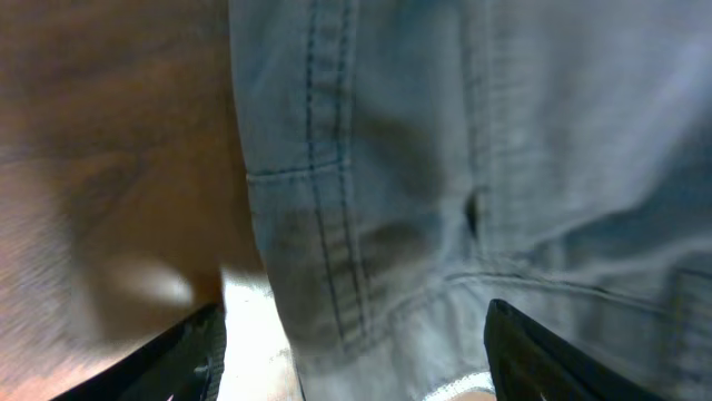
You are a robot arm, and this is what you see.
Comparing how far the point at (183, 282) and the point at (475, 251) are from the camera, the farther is the point at (475, 251).
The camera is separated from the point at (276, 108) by 8.8 centimeters.
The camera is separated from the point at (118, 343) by 9.1 centimeters.
